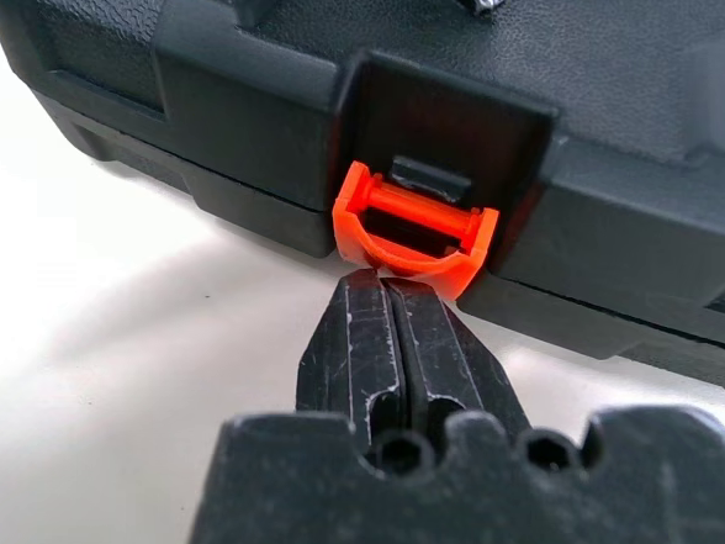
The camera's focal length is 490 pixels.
If you stretched a string from point (169, 329) straight to the orange latch at pixel (414, 232), how long would it be?
A) 19 millimeters
B) 35 millimeters
C) 65 millimeters
C
What depth does the camera see point (218, 4) at?
A) 34 millimeters
B) 51 millimeters
C) 114 millimeters
D) 77 millimeters
D
Between point (705, 93) and point (615, 247), how far is it?
30 millimeters.
